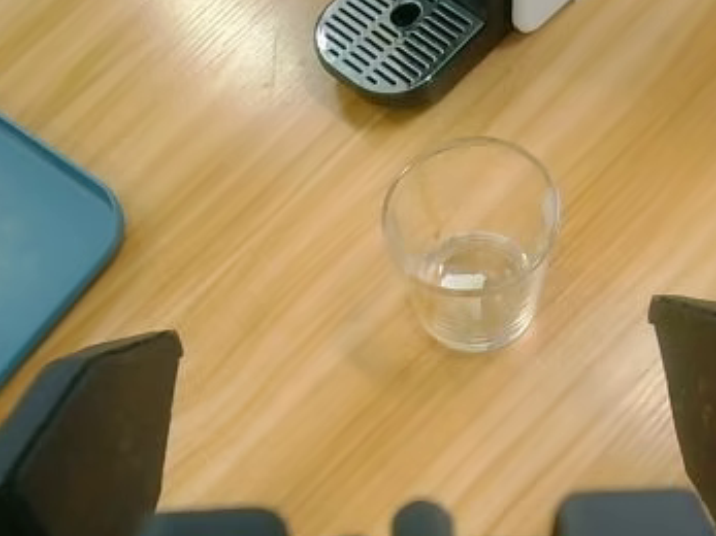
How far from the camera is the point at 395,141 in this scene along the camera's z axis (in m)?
0.377

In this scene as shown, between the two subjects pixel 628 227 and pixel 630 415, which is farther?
pixel 628 227

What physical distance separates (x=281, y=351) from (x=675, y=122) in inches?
9.88

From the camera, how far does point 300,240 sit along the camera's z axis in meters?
0.361

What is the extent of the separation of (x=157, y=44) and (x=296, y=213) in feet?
0.546

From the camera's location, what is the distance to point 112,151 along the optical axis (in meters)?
0.417

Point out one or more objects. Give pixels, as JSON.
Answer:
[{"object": "glass", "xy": [473, 244]}]

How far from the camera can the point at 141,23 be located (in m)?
0.459

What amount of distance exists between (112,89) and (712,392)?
0.427m

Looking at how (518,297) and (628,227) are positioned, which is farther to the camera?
(628,227)

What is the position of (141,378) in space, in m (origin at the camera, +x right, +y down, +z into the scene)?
(-0.037, 0.019, 0.108)

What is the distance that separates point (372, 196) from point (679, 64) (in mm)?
190

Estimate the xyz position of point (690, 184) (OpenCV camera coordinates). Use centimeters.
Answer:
(17.8, -4.5, 32.5)

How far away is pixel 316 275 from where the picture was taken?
34.9cm

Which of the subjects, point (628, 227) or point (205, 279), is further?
point (205, 279)

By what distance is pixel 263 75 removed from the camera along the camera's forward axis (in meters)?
0.418

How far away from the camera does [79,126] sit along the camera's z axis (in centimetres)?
43.1

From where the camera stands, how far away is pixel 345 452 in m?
0.302
